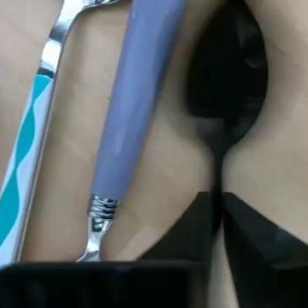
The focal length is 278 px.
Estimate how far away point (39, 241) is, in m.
0.113
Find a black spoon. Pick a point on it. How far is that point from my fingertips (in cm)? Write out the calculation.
Where the fingertips would meet: at (220, 202), depth ≈ 10.9 cm
Black spoon: at (226, 64), depth ≈ 10.1 cm
Forward = object depth - fingertip depth = 10.1 - 10.9 = -0.8 cm
Right of the fingertips ≈ 0.1 cm
Down from the fingertips ≈ -5.2 cm
Distance = sqrt(forward^2 + right^2 + down^2) = sqrt((-0.8)^2 + 0.1^2 + (-5.2)^2) = 5.3 cm
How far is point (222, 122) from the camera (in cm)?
10.4
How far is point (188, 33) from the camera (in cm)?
10.0
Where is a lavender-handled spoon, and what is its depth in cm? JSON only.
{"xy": [136, 94], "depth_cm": 9.8}
